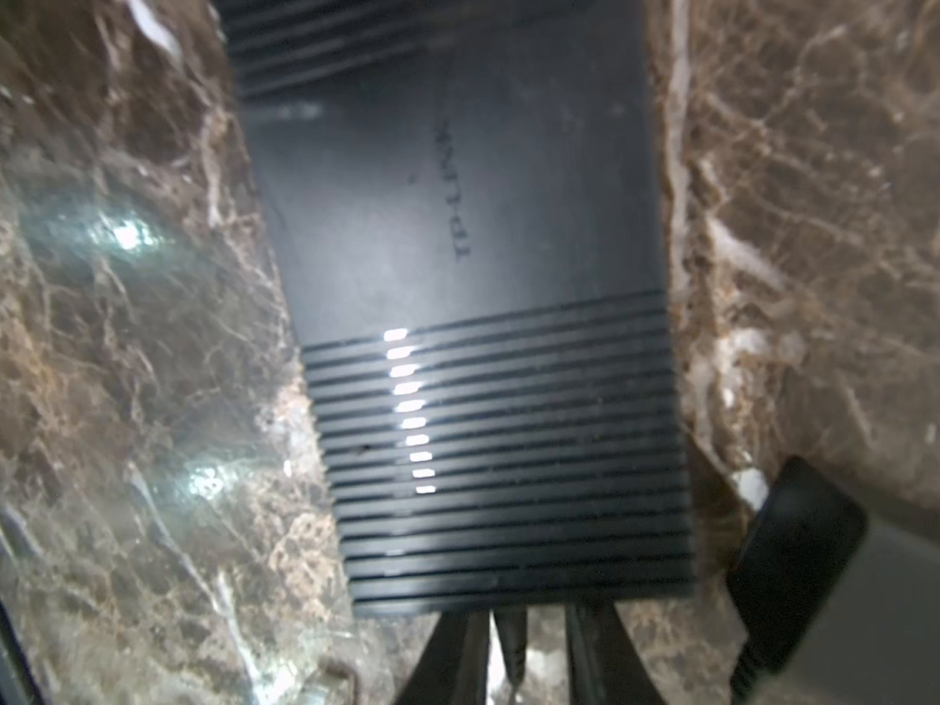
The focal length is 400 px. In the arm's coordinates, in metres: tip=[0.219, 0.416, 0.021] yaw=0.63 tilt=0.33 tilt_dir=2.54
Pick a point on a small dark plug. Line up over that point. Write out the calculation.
Small dark plug: at (512, 641)
Where the gripper would land: (524, 574)
Error right in the picture ~ -0.002 m
Error up in the picture ~ -0.006 m
Picture right, in the arm's axes = (cos(yaw), sin(yaw)) = (cos(0.63), sin(0.63)) = (0.808, 0.589)
Picture up, in the arm's axes = (-sin(yaw), cos(yaw)) = (-0.589, 0.808)
Move = error right * picture right + error up * picture up = -0.002 * (0.808, 0.589) + (-0.006) * (-0.589, 0.808) = (0.002, -0.006) m
Target = tip + move = (0.219, 0.416) + (0.002, -0.006) = (0.221, 0.410) m
Distance to move = sqrt(0.002**2 + (-0.006)**2) = 0.006 m
Lined up already (within 0.02 m)? 0.006 < 0.02, so yes
